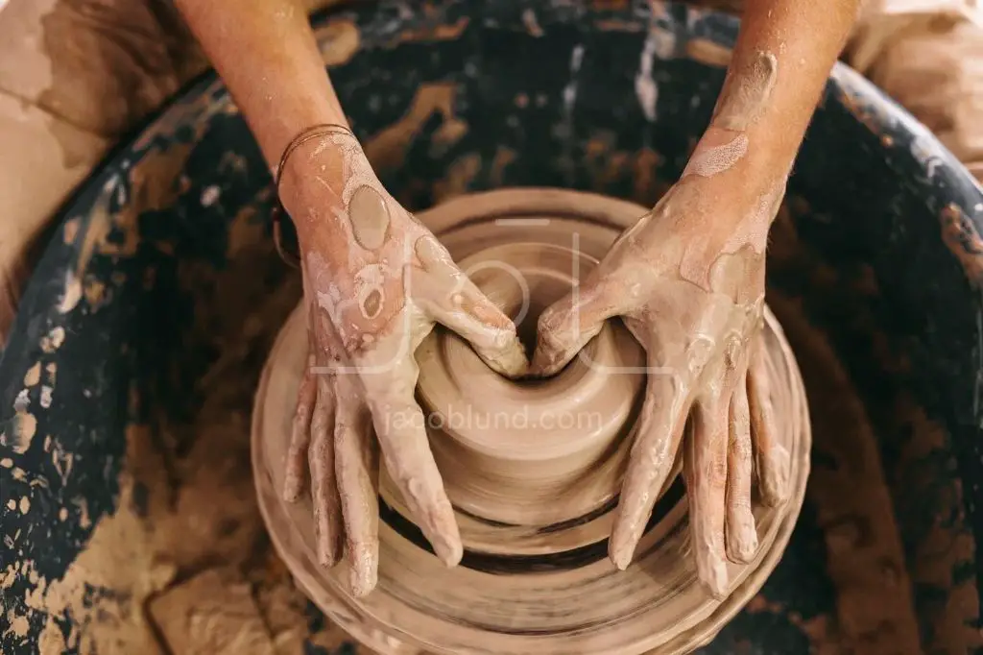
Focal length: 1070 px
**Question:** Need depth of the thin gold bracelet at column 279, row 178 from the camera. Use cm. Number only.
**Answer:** 44.7

